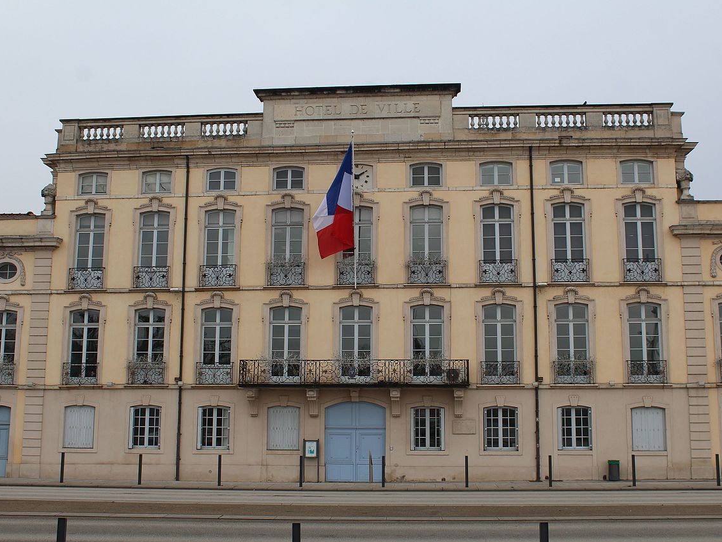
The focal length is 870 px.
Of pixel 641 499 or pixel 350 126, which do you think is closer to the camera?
pixel 641 499

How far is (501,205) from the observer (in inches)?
1116

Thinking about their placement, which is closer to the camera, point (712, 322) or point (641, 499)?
point (641, 499)

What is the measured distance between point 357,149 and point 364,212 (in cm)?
210

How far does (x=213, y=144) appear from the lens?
29.3 meters

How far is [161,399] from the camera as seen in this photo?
28.1 m

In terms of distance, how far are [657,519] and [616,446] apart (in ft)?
33.5

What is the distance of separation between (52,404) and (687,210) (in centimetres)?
2157

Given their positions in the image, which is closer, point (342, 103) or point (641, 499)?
point (641, 499)

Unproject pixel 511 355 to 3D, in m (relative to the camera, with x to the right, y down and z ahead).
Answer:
(4.80, 2.69, 27.58)

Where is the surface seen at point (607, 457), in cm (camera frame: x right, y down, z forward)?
(759, 574, 2670)

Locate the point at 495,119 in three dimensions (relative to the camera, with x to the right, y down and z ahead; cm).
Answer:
(447, -504, 2882)

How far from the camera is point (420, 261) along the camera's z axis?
28.1 metres

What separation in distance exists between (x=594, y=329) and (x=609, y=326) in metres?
0.50

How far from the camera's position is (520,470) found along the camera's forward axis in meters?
26.7

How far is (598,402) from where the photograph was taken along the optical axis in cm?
2702

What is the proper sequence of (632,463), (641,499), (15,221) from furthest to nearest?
1. (15,221)
2. (632,463)
3. (641,499)

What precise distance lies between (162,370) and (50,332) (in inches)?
161

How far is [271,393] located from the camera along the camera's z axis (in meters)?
27.8

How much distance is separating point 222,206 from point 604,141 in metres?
12.7

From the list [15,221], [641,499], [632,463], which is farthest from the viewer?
[15,221]

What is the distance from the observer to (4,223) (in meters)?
29.7

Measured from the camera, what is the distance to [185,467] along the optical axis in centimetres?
2762
